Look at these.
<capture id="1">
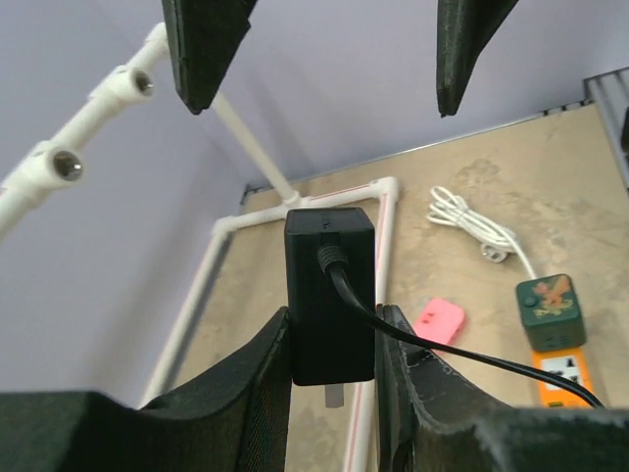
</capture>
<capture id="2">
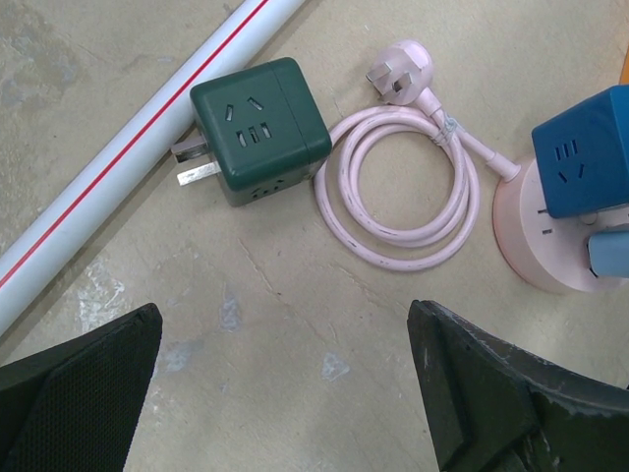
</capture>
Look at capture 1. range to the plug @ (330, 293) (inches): 4.7
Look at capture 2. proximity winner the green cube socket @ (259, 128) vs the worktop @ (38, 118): green cube socket
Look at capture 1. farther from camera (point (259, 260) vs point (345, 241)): point (259, 260)
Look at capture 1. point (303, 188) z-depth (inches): 36.5
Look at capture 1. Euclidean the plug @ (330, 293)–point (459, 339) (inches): 18.2
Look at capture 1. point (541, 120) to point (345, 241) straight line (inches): 28.5
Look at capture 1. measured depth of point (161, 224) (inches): 33.1
